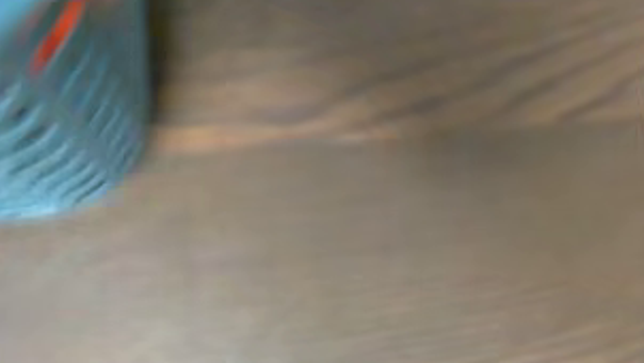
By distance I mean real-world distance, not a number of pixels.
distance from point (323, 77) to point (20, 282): 20 cm
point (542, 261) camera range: 40 cm
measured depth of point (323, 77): 42 cm
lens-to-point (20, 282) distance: 39 cm
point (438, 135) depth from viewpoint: 41 cm
